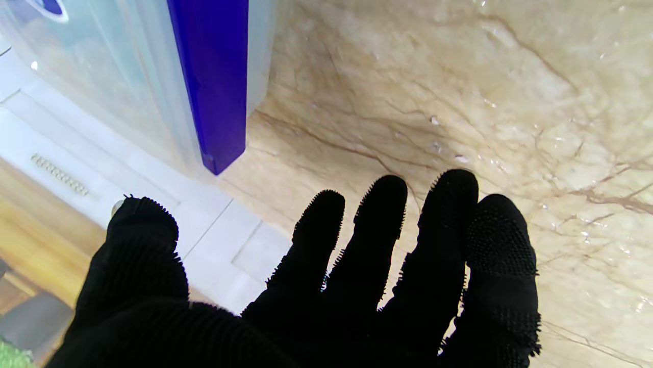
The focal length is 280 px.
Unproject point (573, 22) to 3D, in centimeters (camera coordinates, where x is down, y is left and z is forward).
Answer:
(-5.5, -8.2, 8.9)

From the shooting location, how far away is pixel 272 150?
0.782ft

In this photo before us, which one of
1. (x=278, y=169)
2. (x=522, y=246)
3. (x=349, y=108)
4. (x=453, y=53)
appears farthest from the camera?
(x=278, y=169)

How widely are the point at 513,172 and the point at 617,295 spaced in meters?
0.108

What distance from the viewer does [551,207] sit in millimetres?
142

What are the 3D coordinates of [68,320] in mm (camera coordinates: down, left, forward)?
(129, 256, 280)

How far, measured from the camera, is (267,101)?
19.5cm

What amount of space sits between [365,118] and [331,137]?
0.033 m

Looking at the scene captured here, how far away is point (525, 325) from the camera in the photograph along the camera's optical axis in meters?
0.081

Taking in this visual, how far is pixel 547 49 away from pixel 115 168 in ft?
1.412

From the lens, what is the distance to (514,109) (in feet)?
0.384

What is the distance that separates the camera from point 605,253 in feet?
0.475

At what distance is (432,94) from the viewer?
13.1cm

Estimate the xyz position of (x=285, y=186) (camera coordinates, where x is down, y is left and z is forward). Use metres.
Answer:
(-0.007, 0.033, 0.275)

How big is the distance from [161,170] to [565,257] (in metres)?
0.419

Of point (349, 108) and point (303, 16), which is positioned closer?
point (303, 16)

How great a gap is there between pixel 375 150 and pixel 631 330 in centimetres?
20.3

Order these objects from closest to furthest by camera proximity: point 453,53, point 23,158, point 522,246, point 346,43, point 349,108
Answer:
1. point 522,246
2. point 453,53
3. point 346,43
4. point 349,108
5. point 23,158

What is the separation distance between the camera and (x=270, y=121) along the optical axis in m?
0.210

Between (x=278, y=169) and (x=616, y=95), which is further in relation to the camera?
(x=278, y=169)

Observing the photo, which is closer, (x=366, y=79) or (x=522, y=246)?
(x=522, y=246)

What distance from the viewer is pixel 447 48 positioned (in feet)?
0.372

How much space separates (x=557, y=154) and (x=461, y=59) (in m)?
0.060
